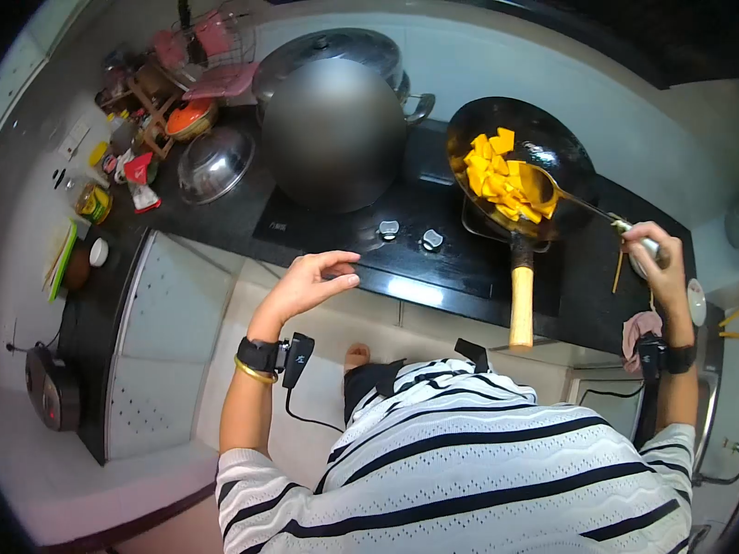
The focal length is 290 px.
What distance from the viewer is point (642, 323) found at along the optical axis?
456 millimetres

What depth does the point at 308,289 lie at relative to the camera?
0.319 m

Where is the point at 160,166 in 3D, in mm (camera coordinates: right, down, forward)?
(-789, -415, 794)

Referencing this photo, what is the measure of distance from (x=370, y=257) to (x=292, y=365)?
1.121 feet

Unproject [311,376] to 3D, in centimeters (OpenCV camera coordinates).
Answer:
(-26.1, 44.7, 120.5)

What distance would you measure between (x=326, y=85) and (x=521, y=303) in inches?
20.19

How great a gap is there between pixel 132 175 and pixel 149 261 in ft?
1.085

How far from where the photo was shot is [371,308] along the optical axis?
1.149 metres

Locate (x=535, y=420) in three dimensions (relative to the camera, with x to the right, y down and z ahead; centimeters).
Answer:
(12.8, 11.2, 17.2)

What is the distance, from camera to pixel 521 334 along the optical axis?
0.335m

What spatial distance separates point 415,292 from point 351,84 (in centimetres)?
100.9

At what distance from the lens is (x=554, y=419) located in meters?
0.167

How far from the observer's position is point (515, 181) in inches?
21.95

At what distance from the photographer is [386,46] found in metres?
0.400

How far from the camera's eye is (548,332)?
0.573 meters

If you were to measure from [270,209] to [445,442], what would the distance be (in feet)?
2.129

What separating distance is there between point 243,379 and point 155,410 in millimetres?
1168

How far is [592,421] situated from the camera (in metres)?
0.154
